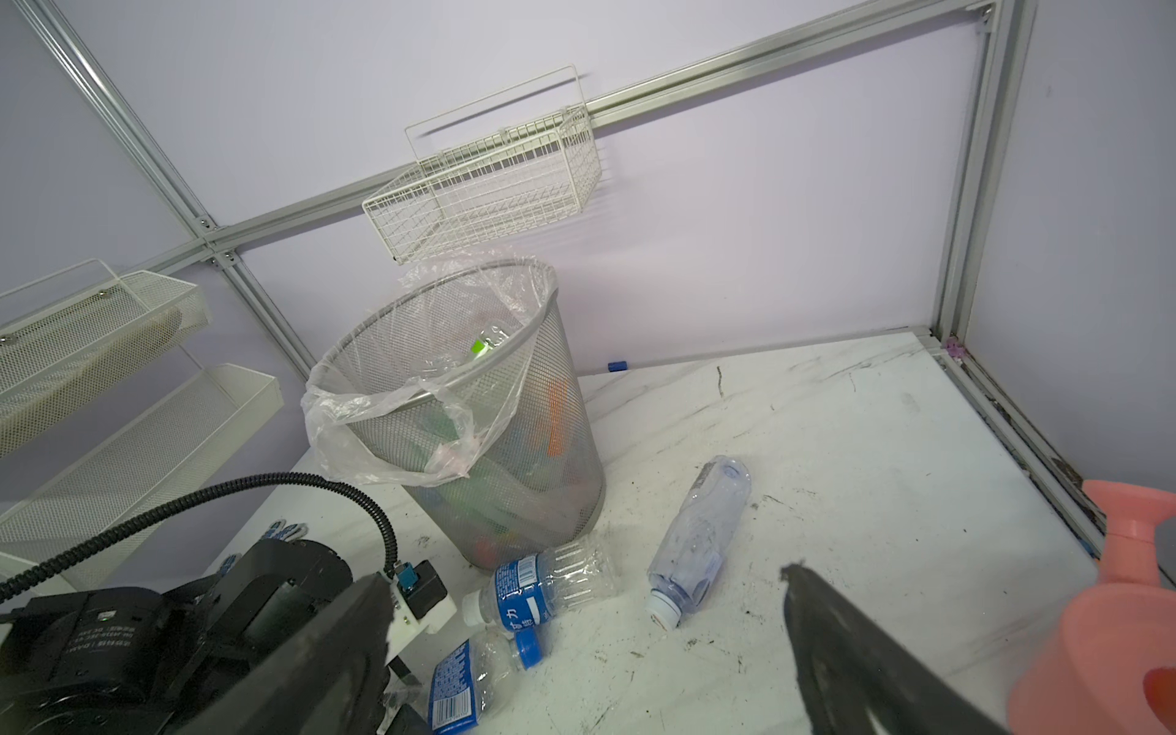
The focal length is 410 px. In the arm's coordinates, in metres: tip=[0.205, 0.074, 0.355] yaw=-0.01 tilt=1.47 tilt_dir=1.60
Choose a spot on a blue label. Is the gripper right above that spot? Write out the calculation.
Blue label: at (463, 687)
Going straight down, the gripper lands: below the image
Error right in the image ≈ -0.214 m
Error up in the image ≈ 0.116 m
Image right, in the arm's axes = (cos(yaw), sin(yaw)) = (cos(-0.01), sin(-0.01)) = (1.000, -0.010)
Image up, in the arm's axes = (-sin(yaw), cos(yaw)) = (0.010, 1.000)
Move = error right * image right + error up * image up = -0.214 * (1.000, -0.010) + 0.116 * (0.010, 1.000) = (-0.213, 0.118) m
Target = tip + move = (0.205, 0.074) + (-0.213, 0.118) = (-0.008, 0.192) m
Length of the move = sqrt((-0.213)^2 + 0.118^2) = 0.244 m
Lined up (within 0.02 m)? 0.244 >= 0.02, so no
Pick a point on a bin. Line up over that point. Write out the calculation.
Bin: at (509, 445)
Going straight down, the gripper lands: below the image
Error right in the image ≈ -0.117 m
Error up in the image ≈ 0.230 m
Image right, in the arm's axes = (cos(yaw), sin(yaw)) = (cos(-0.01), sin(-0.01)) = (1.000, -0.010)
Image up, in the arm's axes = (-sin(yaw), cos(yaw)) = (0.010, 1.000)
Move = error right * image right + error up * image up = -0.117 * (1.000, -0.010) + 0.230 * (0.010, 1.000) = (-0.115, 0.231) m
Target = tip + move = (0.205, 0.074) + (-0.115, 0.231) = (0.090, 0.305) m
Length of the move = sqrt((-0.115)^2 + 0.231^2) = 0.258 m
Lined up already (within 0.02 m)? 0.258 >= 0.02, so no
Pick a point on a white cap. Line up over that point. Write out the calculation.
White cap: at (473, 610)
Going straight down, the gripper lands: below the image
Error right in the image ≈ -0.213 m
Error up in the image ≈ 0.177 m
Image right, in the arm's axes = (cos(yaw), sin(yaw)) = (cos(-0.01), sin(-0.01)) = (1.000, -0.010)
Image up, in the arm's axes = (-sin(yaw), cos(yaw)) = (0.010, 1.000)
Move = error right * image right + error up * image up = -0.213 * (1.000, -0.010) + 0.177 * (0.010, 1.000) = (-0.211, 0.179) m
Target = tip + move = (0.205, 0.074) + (-0.211, 0.179) = (-0.006, 0.253) m
Length of the move = sqrt((-0.211)^2 + 0.179^2) = 0.277 m
Lined up already (within 0.02 m)? 0.277 >= 0.02, so no
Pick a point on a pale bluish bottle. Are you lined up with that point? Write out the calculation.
Pale bluish bottle: at (701, 533)
Going straight down, the gripper lands: below the image
Error right in the image ≈ 0.033 m
Error up in the image ≈ 0.207 m
Image right, in the arm's axes = (cos(yaw), sin(yaw)) = (cos(-0.01), sin(-0.01)) = (1.000, -0.010)
Image up, in the arm's axes = (-sin(yaw), cos(yaw)) = (0.010, 1.000)
Move = error right * image right + error up * image up = 0.033 * (1.000, -0.010) + 0.207 * (0.010, 1.000) = (0.035, 0.207) m
Target = tip + move = (0.205, 0.074) + (0.035, 0.207) = (0.240, 0.281) m
Length of the move = sqrt(0.035^2 + 0.207^2) = 0.210 m
Lined up (within 0.02 m)? 0.210 >= 0.02, so no
